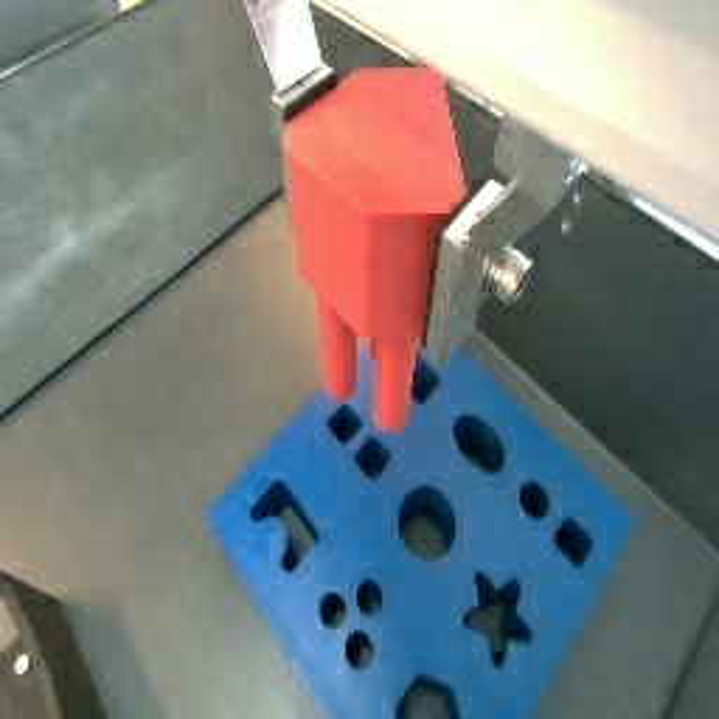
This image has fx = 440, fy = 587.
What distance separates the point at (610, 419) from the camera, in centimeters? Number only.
37.3
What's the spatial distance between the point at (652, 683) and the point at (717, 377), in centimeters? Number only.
17.0
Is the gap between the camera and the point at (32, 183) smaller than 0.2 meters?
No.
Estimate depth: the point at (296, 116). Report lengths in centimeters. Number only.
12.9
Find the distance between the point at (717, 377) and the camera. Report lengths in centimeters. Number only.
29.4
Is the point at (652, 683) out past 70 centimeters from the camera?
No.
